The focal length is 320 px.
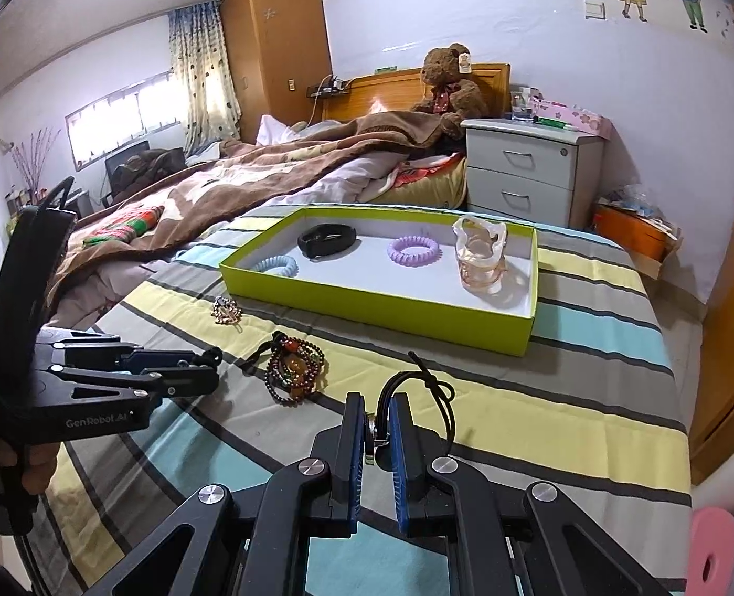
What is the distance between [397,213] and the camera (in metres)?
0.35

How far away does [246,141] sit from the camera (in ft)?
7.95

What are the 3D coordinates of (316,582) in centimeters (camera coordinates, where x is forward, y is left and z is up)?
(10.0, 2.4, -12.4)

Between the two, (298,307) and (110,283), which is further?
(110,283)

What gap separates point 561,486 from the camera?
0.12m

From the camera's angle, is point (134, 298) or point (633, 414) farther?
point (134, 298)

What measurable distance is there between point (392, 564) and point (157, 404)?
14.4 cm

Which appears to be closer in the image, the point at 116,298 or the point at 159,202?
the point at 116,298

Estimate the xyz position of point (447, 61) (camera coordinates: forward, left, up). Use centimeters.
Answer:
(99.3, -30.5, 94.2)

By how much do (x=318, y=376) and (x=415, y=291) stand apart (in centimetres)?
11.1

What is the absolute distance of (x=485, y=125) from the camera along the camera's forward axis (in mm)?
876

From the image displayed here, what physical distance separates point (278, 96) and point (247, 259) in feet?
7.04

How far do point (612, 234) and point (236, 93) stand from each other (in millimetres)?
2816

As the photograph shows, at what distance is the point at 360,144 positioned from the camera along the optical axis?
97.8 centimetres

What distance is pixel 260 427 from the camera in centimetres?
17.6

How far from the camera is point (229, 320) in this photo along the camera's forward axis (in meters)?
0.27

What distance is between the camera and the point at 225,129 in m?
2.37
